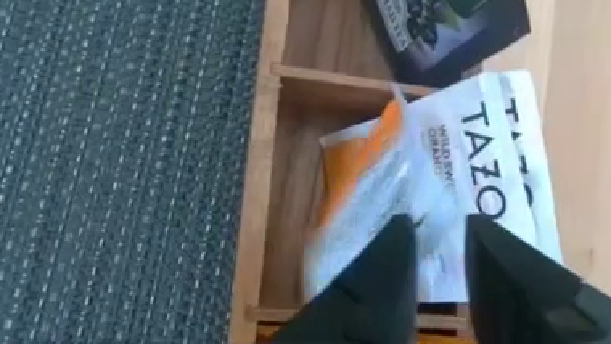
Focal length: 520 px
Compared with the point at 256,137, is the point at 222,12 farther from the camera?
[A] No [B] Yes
[B]
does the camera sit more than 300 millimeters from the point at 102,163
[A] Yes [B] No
[B]
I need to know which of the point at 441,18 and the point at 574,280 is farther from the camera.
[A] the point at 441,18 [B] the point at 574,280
[A]
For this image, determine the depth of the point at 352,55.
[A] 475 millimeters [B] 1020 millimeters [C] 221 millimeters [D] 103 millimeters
[C]
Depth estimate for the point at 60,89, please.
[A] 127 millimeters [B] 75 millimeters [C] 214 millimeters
[C]
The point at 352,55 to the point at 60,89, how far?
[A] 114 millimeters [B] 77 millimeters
[A]
